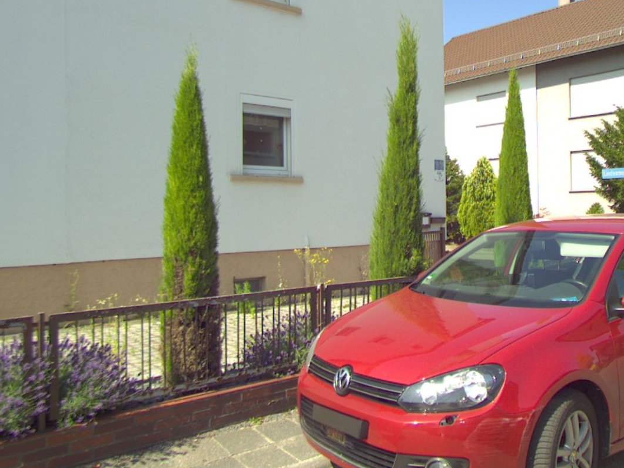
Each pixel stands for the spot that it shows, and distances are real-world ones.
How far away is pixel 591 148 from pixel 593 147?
0.50 metres

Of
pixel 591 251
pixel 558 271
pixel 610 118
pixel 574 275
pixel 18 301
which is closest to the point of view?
pixel 591 251

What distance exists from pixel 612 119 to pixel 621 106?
1.84 meters

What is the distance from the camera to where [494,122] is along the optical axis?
24411 mm

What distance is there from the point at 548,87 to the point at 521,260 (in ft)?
65.1

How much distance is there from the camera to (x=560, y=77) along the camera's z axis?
21886 mm

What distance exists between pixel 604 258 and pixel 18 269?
650 centimetres

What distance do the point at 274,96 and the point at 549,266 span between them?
542 cm

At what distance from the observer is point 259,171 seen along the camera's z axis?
932cm

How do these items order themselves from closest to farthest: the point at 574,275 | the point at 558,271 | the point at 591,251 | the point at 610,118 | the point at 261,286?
the point at 591,251 → the point at 574,275 → the point at 558,271 → the point at 261,286 → the point at 610,118

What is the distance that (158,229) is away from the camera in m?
8.22

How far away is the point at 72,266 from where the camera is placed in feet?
25.1

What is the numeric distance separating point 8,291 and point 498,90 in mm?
21600

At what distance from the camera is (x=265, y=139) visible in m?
10.3

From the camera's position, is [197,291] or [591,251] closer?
[591,251]

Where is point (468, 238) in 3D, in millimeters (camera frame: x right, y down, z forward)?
(1254, 35, 4580)

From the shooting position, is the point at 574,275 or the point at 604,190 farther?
the point at 604,190

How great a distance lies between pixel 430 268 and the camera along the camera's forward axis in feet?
14.6

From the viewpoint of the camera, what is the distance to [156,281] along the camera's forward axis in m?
8.29

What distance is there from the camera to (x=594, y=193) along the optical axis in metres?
21.0

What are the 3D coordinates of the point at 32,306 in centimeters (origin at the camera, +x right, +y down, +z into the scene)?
(-333, 83, 739)

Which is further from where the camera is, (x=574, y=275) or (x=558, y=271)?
(x=558, y=271)

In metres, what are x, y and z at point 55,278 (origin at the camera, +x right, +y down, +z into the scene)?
(-3.13, 0.51, 7.52)
